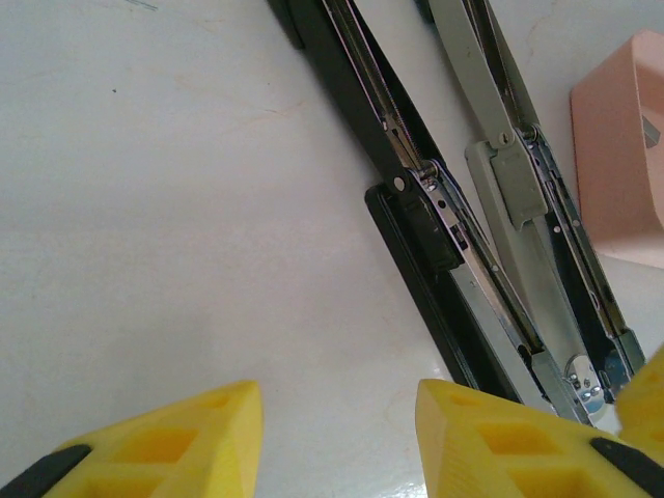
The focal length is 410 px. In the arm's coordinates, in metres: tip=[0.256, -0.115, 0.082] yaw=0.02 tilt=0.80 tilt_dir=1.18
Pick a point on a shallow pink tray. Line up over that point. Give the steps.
Shallow pink tray: at (618, 99)
Going straight down, the gripper lands at: (270, 385)
Error right in the picture ≈ 0.177 m
Error up in the picture ≈ 0.144 m
Picture right, in the arm's axes = (cos(yaw), sin(yaw)) = (cos(0.02), sin(0.02)) = (1.000, 0.020)
Picture up, in the arm's axes = (-sin(yaw), cos(yaw)) = (-0.020, 1.000)
Move = error right × picture right + error up × picture up = 0.177 × (1.000, 0.020) + 0.144 × (-0.020, 1.000) = (0.174, 0.148) m
Target = tip + move = (0.256, -0.115) + (0.174, 0.148) = (0.430, 0.033) m
Distance to move = √(0.174² + 0.148²) = 0.228 m
Lined up already (within 0.02 m)? 0.228 ≥ 0.02, so no
